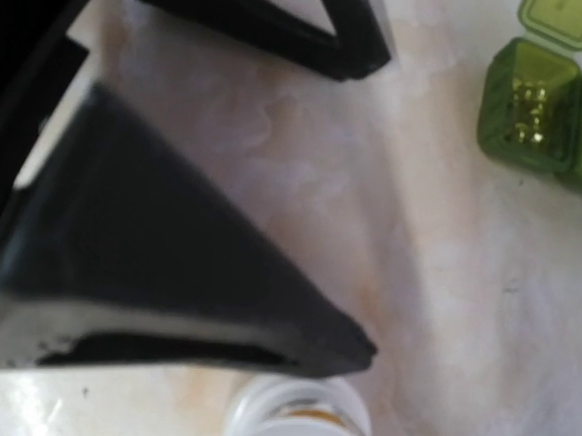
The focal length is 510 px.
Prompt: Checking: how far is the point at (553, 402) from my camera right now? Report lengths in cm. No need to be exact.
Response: about 16 cm

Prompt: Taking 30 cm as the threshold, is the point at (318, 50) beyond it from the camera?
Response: no

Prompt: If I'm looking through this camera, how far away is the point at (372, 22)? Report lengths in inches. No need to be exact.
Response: about 6 in

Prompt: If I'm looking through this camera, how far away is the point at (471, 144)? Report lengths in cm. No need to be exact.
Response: about 17 cm

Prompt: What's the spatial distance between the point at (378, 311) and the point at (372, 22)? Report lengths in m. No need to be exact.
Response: about 0.09 m

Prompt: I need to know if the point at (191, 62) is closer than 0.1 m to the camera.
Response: no

